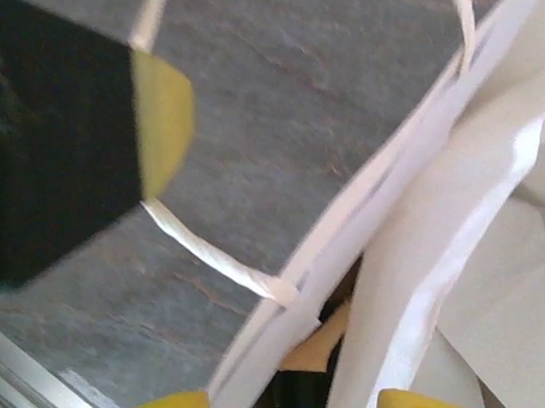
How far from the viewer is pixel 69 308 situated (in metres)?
0.376

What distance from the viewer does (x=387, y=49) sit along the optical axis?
1.367 feet

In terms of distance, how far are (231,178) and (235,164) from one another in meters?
0.012

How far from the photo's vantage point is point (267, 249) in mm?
384

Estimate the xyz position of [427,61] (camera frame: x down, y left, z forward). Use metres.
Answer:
(-0.114, -0.124, 0.414)

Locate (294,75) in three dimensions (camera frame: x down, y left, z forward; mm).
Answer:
(-102, -18, 412)

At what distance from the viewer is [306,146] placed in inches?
15.76

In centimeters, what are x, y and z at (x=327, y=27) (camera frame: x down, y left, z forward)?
(-14.2, -4.5, 42.1)

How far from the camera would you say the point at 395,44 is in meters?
0.417

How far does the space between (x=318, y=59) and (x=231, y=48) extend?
0.227 ft

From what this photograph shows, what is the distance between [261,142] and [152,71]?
285 mm

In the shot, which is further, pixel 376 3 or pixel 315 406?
pixel 376 3

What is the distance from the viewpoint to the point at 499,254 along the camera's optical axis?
26.1cm

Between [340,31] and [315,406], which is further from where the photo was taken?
[340,31]

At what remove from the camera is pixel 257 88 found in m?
0.410

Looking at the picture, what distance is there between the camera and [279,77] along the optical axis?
0.412 metres

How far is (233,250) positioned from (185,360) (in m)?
0.085

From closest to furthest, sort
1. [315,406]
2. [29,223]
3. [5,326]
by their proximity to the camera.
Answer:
[29,223] → [315,406] → [5,326]

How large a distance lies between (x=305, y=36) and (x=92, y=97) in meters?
0.338

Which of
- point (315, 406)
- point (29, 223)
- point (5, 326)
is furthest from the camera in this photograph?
point (5, 326)

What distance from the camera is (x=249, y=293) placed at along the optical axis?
1.238 feet

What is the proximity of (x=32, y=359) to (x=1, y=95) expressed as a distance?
0.329 metres

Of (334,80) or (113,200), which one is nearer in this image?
(113,200)
